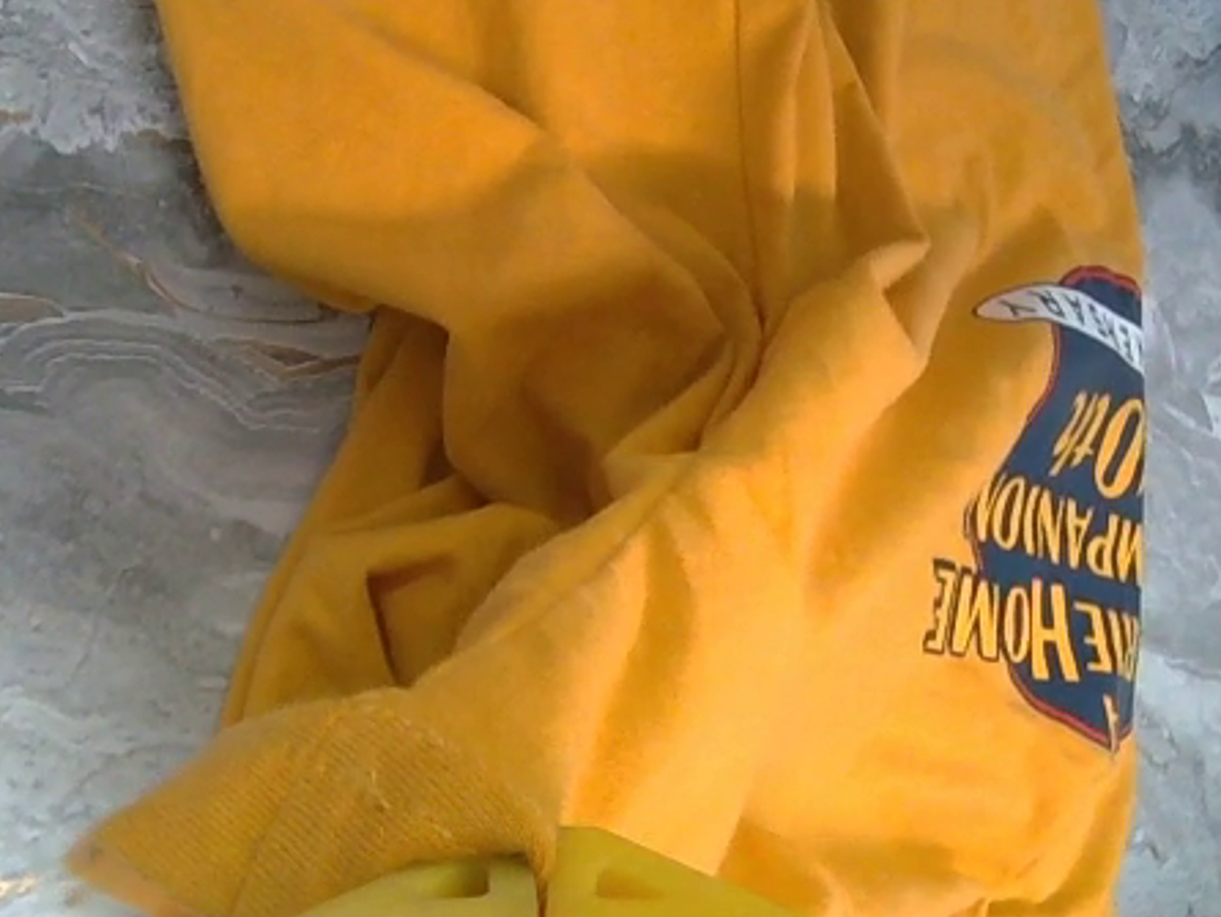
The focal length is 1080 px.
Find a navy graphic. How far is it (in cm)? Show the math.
Location: (1044, 603)
Edges: (1026, 698), (1059, 283)
Span in pixels = √((1059 − 1026)² + (698 − 283)²) = 416 px
Real span ≈ 12.7 cm
Distance = focal length × real span ÷ span in pixels = 1080 × 12.7 ÷ 416 = 33.0 cm
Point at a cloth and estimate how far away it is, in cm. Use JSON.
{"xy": [715, 543], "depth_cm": 17.0}
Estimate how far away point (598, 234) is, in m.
0.22
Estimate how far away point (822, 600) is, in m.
0.25
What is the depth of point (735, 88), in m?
0.26
